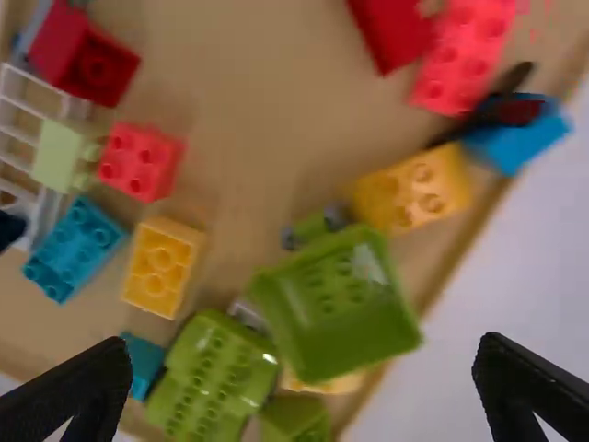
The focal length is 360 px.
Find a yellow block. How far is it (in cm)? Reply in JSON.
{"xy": [167, 246], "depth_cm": 19.2}
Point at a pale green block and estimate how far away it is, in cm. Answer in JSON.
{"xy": [68, 146], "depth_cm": 17.3}
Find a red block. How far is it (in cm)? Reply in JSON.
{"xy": [78, 59], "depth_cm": 16.8}
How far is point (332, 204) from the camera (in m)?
0.20
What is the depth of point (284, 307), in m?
0.18
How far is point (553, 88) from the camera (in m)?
0.17
